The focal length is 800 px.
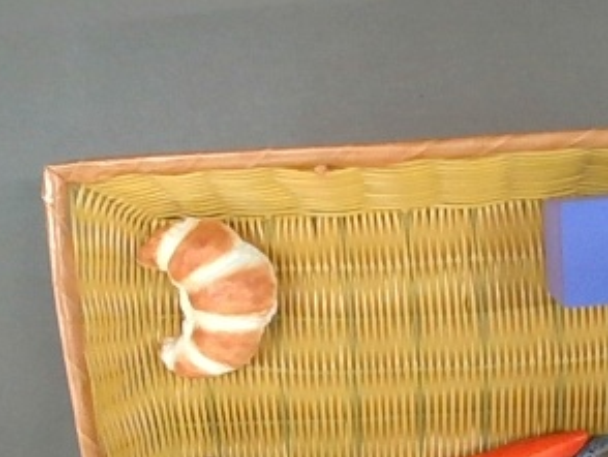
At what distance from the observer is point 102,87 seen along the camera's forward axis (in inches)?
21.70

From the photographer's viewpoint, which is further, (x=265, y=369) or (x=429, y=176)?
(x=265, y=369)

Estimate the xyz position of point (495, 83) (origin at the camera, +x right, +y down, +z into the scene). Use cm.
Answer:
(12.2, -9.1, 51.3)

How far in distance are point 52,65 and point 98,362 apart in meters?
0.195

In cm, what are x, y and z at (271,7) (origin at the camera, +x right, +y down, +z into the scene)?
(-1.8, -13.7, 53.3)

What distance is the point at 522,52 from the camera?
20.07 inches

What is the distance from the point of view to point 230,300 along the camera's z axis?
19.14 inches

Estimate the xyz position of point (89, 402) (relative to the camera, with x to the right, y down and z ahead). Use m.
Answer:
(-0.130, 0.107, 0.498)

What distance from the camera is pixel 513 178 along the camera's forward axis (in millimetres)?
477

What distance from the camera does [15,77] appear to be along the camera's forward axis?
56.0cm

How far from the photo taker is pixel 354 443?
0.526 metres

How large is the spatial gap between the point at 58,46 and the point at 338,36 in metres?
0.180

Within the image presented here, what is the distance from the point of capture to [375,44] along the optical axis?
52.4 cm

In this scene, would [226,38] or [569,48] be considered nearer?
[569,48]

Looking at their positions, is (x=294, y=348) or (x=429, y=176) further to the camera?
(x=294, y=348)

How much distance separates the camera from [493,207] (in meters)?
0.509

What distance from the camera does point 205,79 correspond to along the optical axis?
1.774 feet

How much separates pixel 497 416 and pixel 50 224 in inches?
11.88

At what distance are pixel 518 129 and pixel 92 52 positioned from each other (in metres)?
0.277

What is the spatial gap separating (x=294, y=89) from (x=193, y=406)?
21.9 centimetres

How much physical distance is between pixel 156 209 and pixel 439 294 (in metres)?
0.188
